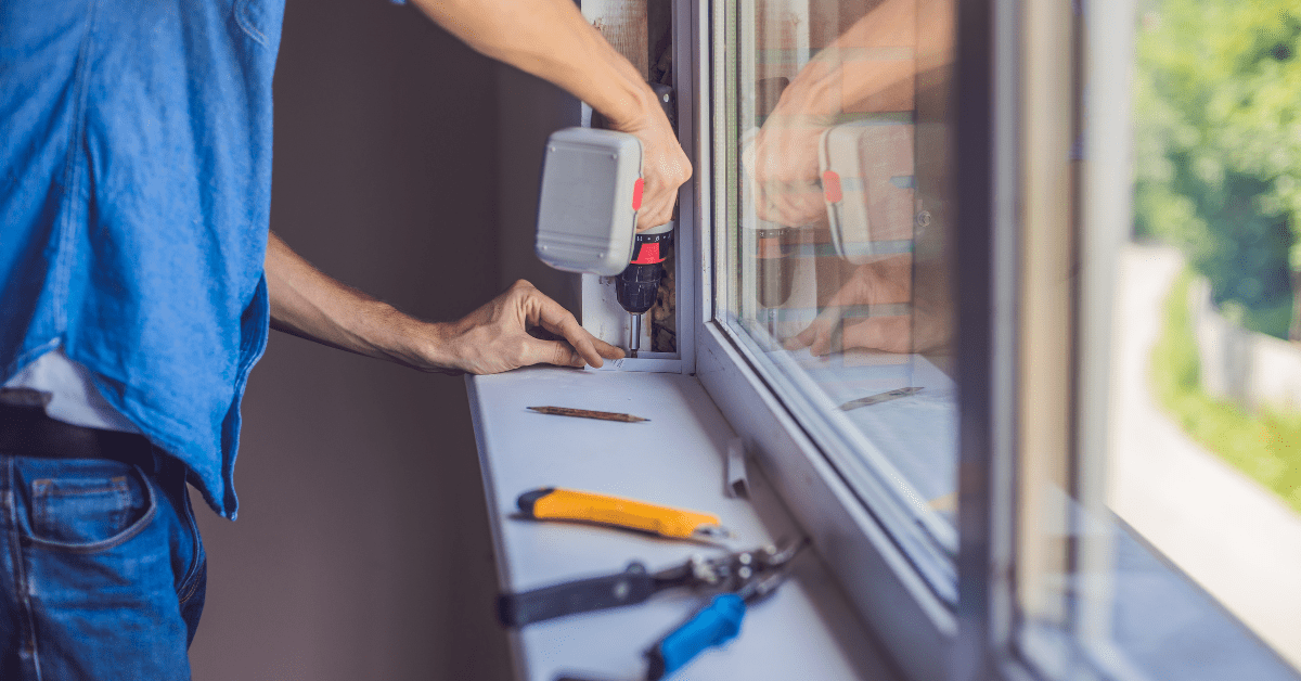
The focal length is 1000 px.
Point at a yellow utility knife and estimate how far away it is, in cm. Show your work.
Location: (619, 513)
Opposite edges: (518, 500), (729, 534)
Apparent size = √((729 − 518)² + (534 − 500)²) = 214 px
Real size ≈ 13.7 cm
Distance = focal length × real size / apparent size = 1000 × 13.7 / 214 = 64.0 cm
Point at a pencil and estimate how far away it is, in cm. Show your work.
Location: (587, 414)
Opposite edges: (528, 408), (649, 420)
Apparent size = √((649 − 528)² + (420 − 408)²) = 122 px
Real size ≈ 10.4 cm
Distance = focal length × real size / apparent size = 1000 × 10.4 / 122 = 85.2 cm
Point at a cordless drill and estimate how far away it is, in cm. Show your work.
Location: (603, 215)
Opposite edges: (579, 129), (636, 354)
Apparent size = √((636 − 579)² + (354 − 129)²) = 232 px
Real size ≈ 19.5 cm
Distance = focal length × real size / apparent size = 1000 × 19.5 / 232 = 84.1 cm
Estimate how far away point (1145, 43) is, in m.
0.37
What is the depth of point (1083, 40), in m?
0.38
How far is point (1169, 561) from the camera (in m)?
0.42
